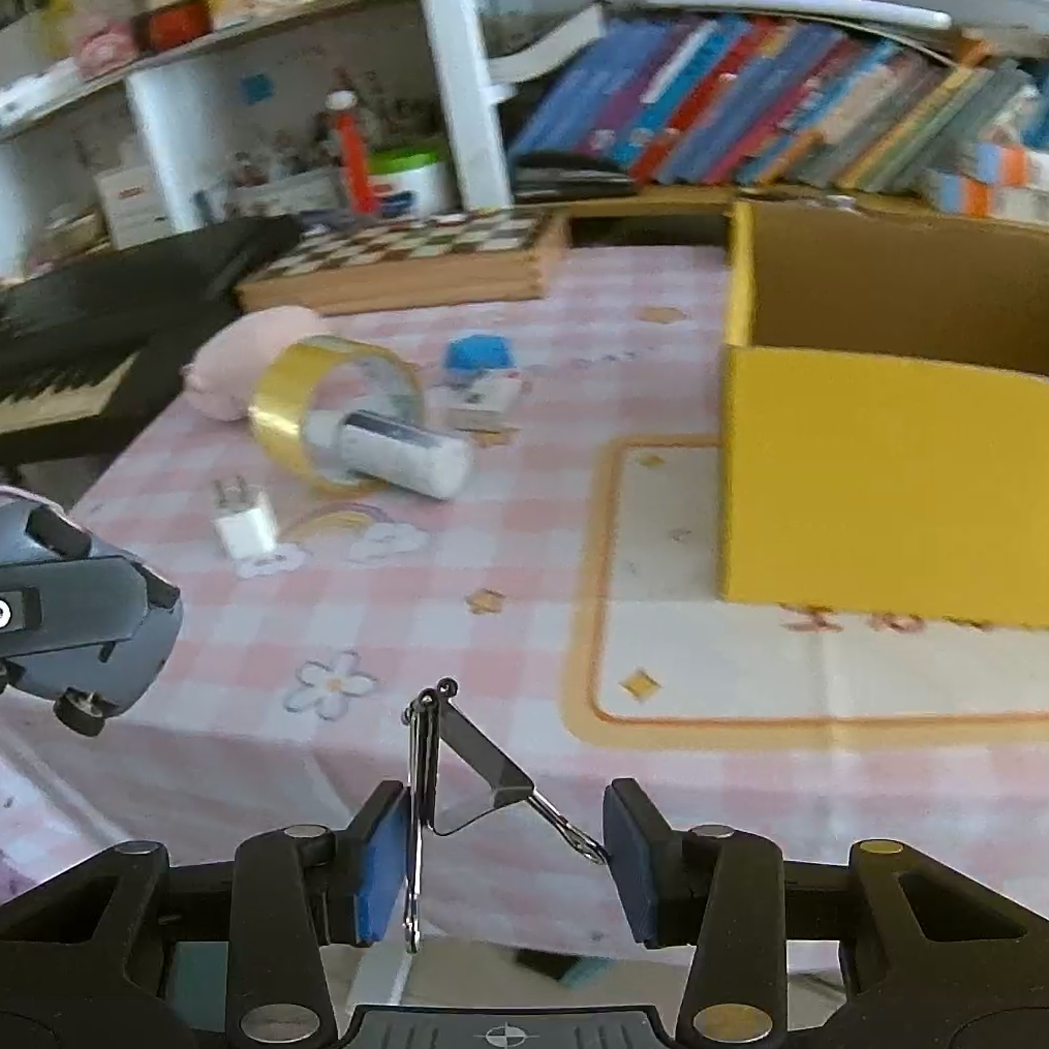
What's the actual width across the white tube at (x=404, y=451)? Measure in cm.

3.5 cm

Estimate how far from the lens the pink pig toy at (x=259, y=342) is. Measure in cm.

46.8 cm

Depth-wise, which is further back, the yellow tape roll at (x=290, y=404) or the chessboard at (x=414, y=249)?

the chessboard

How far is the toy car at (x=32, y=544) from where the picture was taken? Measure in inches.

5.6 in

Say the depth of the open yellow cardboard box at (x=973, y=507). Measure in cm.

25.5 cm

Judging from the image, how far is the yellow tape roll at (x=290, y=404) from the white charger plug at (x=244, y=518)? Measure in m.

0.064 m

